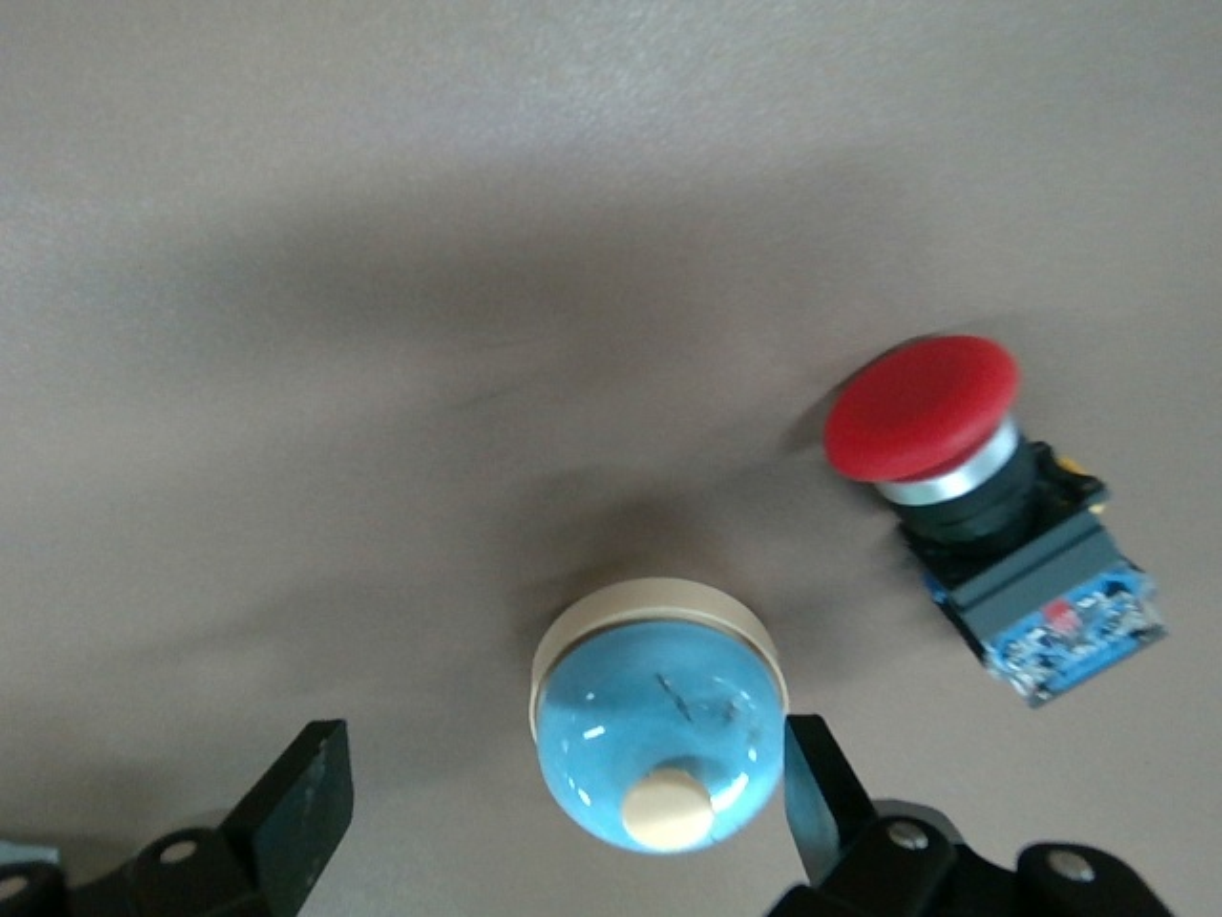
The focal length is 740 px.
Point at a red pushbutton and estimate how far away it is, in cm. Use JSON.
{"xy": [923, 409], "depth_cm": 13.6}
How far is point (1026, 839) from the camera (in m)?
0.214
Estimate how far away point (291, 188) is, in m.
0.144
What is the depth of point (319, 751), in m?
0.134
